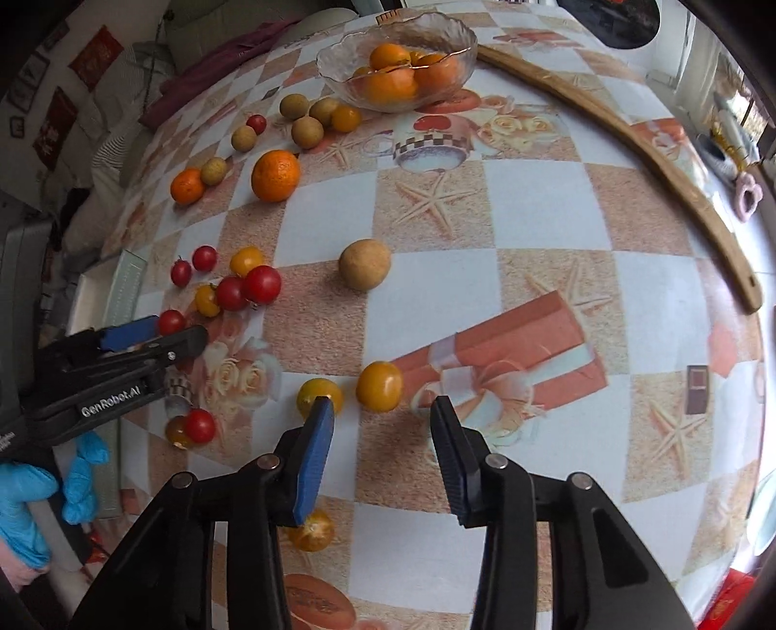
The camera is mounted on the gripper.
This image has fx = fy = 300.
How far away does the bowl sit from the point where this was shot in mm?
Answer:
148 mm
width of the lone longan in mm?
Answer:
23 mm
Say the depth of the lone longan. [mm]
Answer:
133 mm
Quick one: depth of the yellow tomato in mm?
Answer:
124 mm
